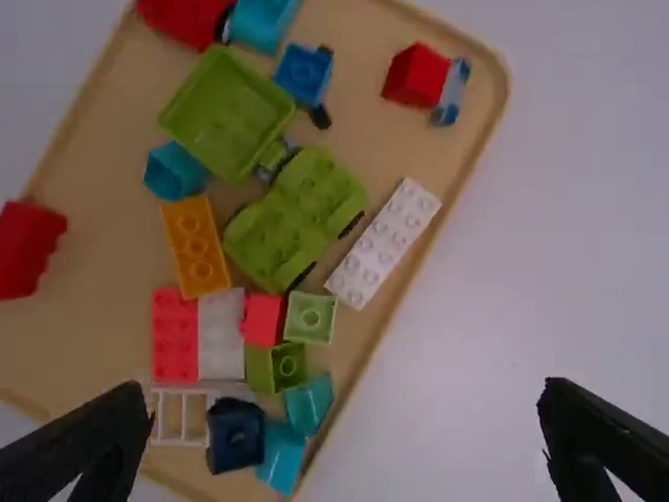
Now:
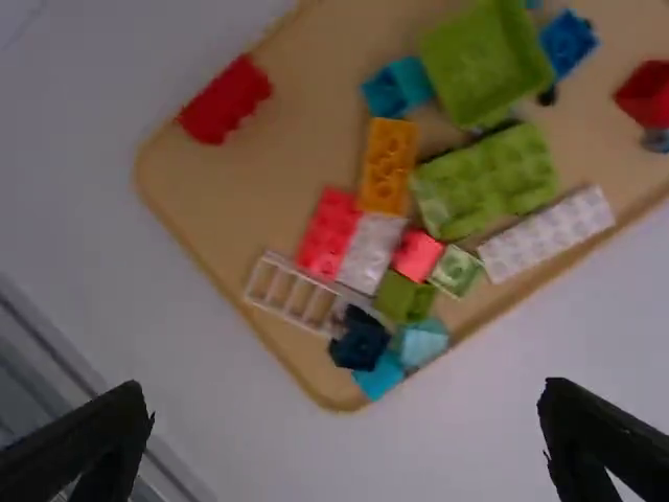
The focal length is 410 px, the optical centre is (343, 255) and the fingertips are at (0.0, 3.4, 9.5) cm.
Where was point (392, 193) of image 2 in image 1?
[211, 269]
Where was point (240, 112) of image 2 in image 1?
[44, 252]
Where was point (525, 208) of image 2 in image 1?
[344, 226]
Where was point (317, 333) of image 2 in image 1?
[202, 443]
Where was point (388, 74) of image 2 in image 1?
[156, 162]
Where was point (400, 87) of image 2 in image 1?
[169, 169]
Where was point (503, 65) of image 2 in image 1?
[261, 108]
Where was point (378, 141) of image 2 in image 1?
[173, 225]
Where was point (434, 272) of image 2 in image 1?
[287, 327]
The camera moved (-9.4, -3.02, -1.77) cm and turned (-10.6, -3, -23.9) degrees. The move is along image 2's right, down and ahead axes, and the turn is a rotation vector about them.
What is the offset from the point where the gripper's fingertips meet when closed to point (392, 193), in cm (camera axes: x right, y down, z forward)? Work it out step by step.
In image 1: (211, 269)
Lens distortion: small
Corrected for the turn = (211, 269) rotated by (10.6, 3, 23.9) degrees = (252, 144)
Shift in x = 252 - 392 = -140 px
Pixels from centre = 252 - 343 = -91 px
Depth = (focal length * move right - pixels from centre * move ahead) / shift = (410 * (-9.4) - (-91) * (-1.77)) / (-140) = (-3854 - 161.07) / (-140) = -4015.07 / (-140) = 28.7 cm
Right of the camera = (x - centre x) * depth / focal length = (392 - 343) * 28.7 / 410 = 3.4 cm
Down from the camera = (y - centre y) * depth / focal length = (193 - 255) * 28.7 / 410 = -4.3 cm
Offset = (right, down, depth) - fingertips = (3.4, -4.3, 28.7) - (0.0, 3.4, 9.5) = (3.4, -7.7, 19.2) cm
Between the fingers? no
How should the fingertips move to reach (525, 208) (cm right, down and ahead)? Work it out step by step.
In image 1: (344, 226)
Lens distortion: small
Corrected for the turn = (344, 226) rotated by (10.6, 3, 23.9) degrees = (393, 157)
Shift in x = 393 - 525 = -132 px
Pixels from centre = 393 - 343 = 50 px
Depth = (focal length * move right - pixels from centre * move ahead) / shift = (410 * (-9.4) - 50 * (-1.77)) / (-132) = (-3854 - (-88.5)) / (-132) = -3765.5 / (-132) = 28.5 cm
Right of the camera = (x - centre x) * depth / focal length = (525 - 343) * 28.5 / 410 = 12.7 cm
Down from the camera = (y - centre y) * depth / focal length = (208 - 255) * 28.5 / 410 = -3.3 cm
Offset = (right, down, depth) - fingertips = (12.7, -3.3, 28.5) - (0.0, 3.4, 9.5) = (12.7, -6.7, 19.0) cm
Between the fingers? no
